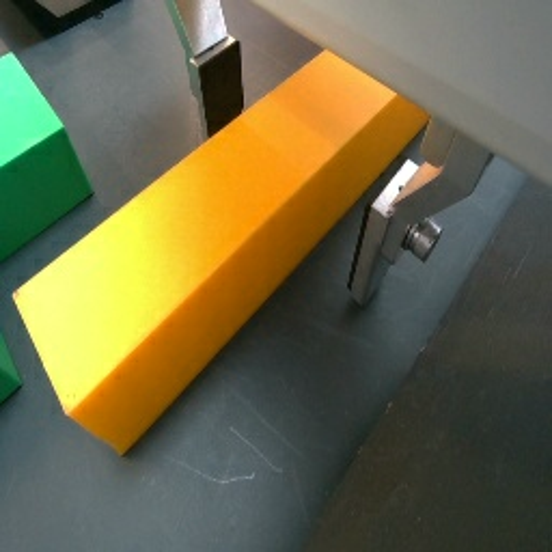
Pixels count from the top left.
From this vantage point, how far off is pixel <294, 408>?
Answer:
about 11.8 cm
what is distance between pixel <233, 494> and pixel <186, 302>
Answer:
about 4.9 cm
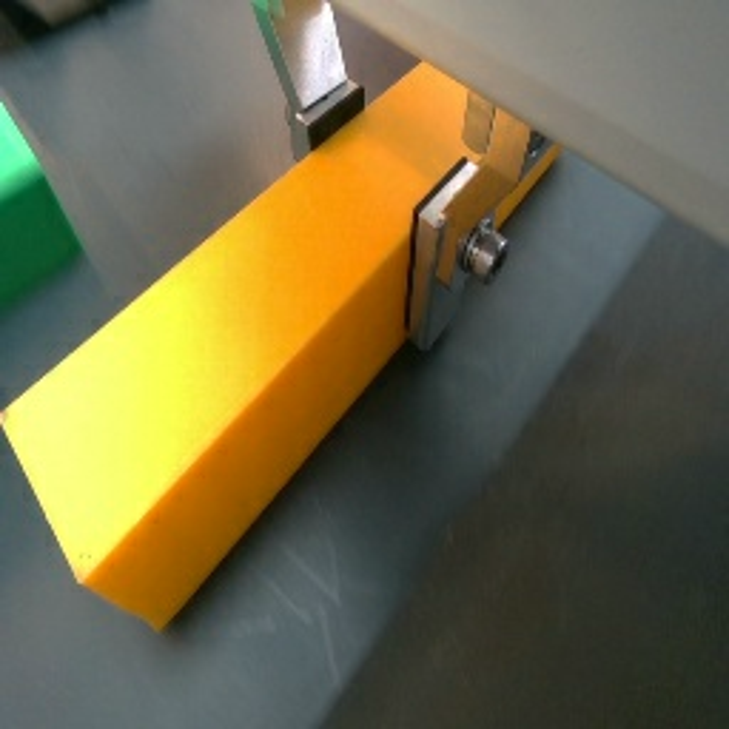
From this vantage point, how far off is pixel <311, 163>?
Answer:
about 12.2 cm
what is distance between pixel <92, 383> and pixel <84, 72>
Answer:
about 18.4 cm
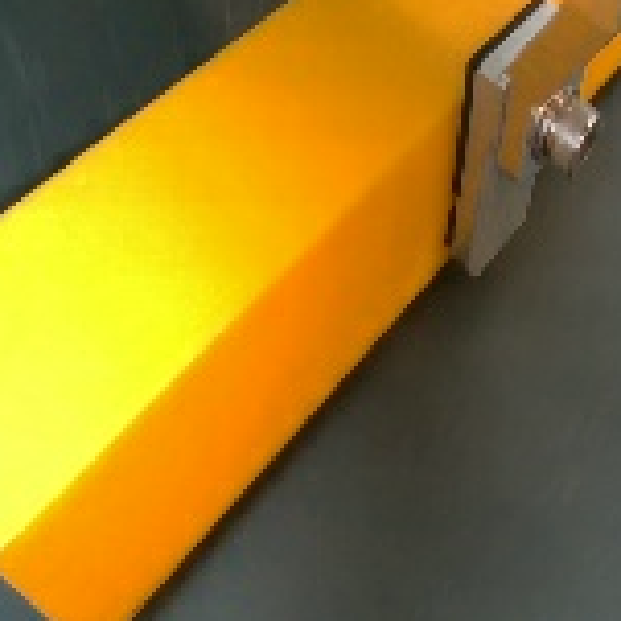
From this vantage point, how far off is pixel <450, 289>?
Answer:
about 14.6 cm
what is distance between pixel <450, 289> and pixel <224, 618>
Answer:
about 7.1 cm
